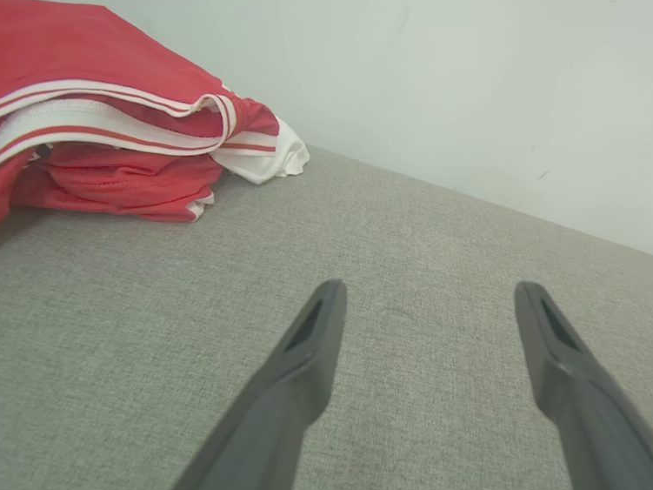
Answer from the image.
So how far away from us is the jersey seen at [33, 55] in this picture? Maybe 26.1 centimeters.
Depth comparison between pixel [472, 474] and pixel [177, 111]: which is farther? Pixel [177, 111] is further.
